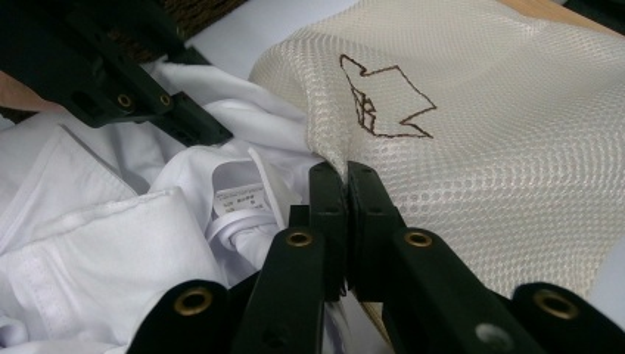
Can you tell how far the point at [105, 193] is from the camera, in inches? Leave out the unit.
6.9
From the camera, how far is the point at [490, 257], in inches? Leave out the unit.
6.2
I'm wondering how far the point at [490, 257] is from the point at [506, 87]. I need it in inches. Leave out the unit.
5.7
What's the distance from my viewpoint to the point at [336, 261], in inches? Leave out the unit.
3.1
